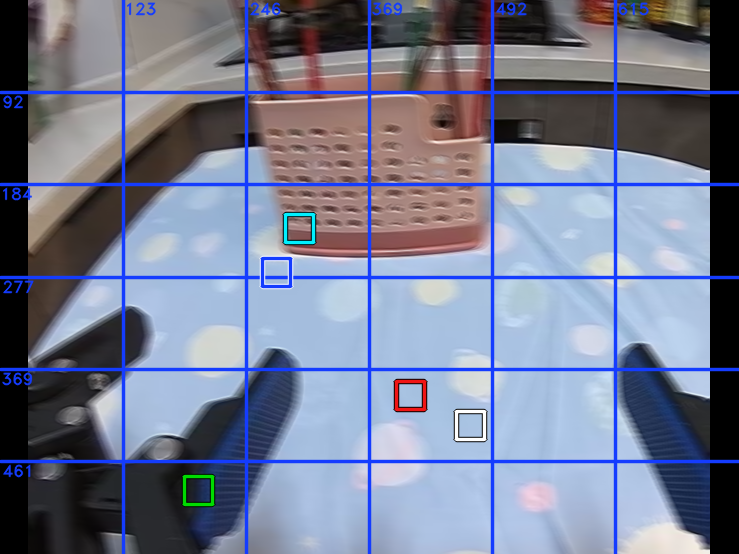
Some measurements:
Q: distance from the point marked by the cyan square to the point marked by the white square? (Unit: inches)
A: 9.1 in
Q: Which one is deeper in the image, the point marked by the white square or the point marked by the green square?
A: the point marked by the white square
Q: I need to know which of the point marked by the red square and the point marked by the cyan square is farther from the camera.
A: the point marked by the cyan square
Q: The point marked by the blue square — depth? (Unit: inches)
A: 15.8 in
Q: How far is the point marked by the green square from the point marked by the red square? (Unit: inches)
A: 8.8 in
